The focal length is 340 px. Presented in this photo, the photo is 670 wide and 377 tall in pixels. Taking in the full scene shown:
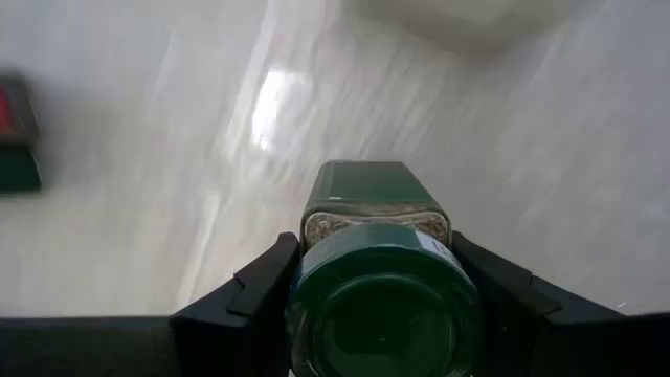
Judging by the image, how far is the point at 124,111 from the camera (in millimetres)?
218

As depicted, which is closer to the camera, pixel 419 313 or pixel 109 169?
pixel 419 313

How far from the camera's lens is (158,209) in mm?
229

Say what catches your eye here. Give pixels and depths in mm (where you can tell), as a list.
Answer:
- round green-lidded jar (382, 307): 64 mm
- dark rectangular tin (373, 187)

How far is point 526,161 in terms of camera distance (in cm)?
23.4

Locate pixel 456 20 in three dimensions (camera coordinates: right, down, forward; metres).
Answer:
(0.075, -0.109, 0.213)

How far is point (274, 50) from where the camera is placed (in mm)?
217

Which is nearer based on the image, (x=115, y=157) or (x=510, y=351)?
(x=510, y=351)

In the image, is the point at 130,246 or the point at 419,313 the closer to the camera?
the point at 419,313

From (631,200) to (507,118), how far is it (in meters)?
0.112

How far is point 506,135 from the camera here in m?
0.231

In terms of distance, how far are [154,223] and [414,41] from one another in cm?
21.2

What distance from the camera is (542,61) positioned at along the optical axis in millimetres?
224

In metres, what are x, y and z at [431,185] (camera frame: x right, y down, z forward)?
(0.065, -0.005, 0.234)

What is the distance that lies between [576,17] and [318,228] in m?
0.244

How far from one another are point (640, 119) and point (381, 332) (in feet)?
0.895

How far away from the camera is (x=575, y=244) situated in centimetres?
24.4

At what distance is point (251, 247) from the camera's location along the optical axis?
0.235 metres
